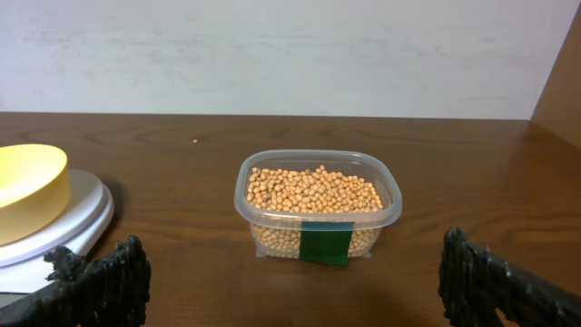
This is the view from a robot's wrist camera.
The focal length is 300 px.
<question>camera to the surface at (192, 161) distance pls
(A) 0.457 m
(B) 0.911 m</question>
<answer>(A) 0.457 m</answer>
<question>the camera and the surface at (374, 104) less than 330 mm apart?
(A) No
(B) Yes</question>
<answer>(A) No</answer>
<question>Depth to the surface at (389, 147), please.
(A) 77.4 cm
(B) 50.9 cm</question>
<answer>(B) 50.9 cm</answer>
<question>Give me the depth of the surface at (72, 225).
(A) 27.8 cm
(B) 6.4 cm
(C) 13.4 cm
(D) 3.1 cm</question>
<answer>(A) 27.8 cm</answer>
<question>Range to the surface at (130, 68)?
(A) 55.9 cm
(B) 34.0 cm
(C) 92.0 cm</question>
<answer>(A) 55.9 cm</answer>
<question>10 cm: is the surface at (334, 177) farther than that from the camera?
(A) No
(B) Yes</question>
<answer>(B) Yes</answer>
